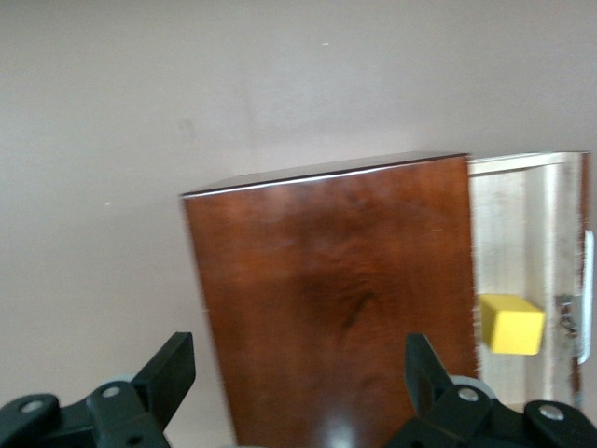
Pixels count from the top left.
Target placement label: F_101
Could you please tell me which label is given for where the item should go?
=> F_101
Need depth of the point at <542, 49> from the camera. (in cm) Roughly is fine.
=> approximately 47 centimetres
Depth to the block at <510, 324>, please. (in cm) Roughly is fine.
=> approximately 38 centimetres
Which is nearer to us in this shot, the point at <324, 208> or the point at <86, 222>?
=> the point at <324, 208>
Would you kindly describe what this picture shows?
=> A robot gripper's two black fingers are in front of a glossy brown wooden cabinet, with a yellow block by its open, pale interior and a plain light wall behind.
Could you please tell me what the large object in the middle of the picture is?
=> A brown wooden cabinet
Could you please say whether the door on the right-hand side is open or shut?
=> Open
